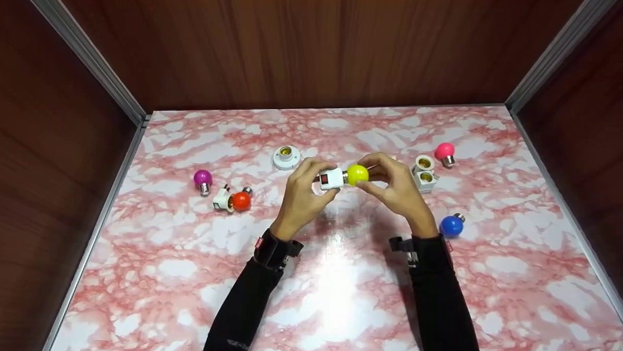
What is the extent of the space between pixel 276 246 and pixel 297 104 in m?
0.526

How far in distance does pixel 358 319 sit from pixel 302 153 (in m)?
0.423

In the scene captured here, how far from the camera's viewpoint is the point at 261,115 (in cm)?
82.0

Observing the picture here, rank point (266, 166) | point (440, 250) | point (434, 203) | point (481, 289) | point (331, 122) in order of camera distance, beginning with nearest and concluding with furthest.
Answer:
point (440, 250) → point (481, 289) → point (434, 203) → point (266, 166) → point (331, 122)

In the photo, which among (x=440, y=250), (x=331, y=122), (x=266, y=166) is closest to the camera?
(x=440, y=250)

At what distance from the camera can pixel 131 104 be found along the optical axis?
2.629 ft

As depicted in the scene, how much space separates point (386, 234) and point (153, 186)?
0.602 metres

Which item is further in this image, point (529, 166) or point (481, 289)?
point (529, 166)

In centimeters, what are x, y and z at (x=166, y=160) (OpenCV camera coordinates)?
(-40.3, -4.1, 73.3)

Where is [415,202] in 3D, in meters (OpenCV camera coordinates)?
(0.182, 0.047, 0.461)

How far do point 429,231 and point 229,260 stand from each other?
42.0cm

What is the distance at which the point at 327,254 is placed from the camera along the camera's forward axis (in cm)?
58.7

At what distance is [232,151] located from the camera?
2.444ft

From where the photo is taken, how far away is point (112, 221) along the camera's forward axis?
2.090 ft

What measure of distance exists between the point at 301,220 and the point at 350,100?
508 mm

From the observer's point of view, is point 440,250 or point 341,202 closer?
point 440,250

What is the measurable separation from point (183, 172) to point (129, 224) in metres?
0.176

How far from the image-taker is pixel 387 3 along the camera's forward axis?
611 mm

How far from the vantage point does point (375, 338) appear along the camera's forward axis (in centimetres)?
50.3

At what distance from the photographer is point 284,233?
1.517ft

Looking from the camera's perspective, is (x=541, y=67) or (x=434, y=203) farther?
(x=541, y=67)

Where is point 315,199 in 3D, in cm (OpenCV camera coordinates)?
(0.7, 4.4, 47.6)

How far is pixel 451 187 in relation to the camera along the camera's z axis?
0.671 meters
